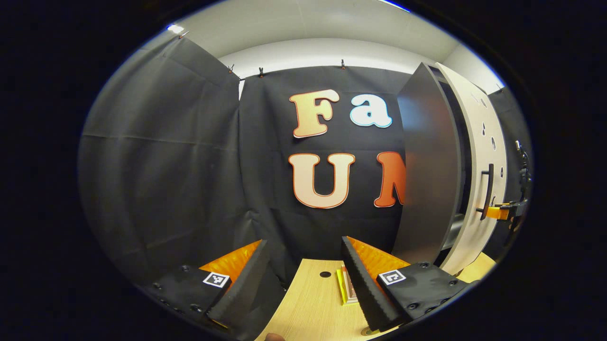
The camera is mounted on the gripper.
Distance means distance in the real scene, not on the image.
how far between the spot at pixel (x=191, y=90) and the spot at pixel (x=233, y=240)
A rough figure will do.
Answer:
It's about 30 inches.
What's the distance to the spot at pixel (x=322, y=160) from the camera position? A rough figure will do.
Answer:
I'd estimate 28 inches.
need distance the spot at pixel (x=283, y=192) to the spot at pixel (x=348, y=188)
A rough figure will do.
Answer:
Close to 13 inches.
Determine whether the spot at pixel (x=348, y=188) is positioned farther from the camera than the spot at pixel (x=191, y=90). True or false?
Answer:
true
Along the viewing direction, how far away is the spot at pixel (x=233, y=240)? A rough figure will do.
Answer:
The camera is 23 inches from the spot at pixel (x=233, y=240).
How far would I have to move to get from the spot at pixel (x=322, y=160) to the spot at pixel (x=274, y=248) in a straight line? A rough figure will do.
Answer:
Somewhere around 24 inches.
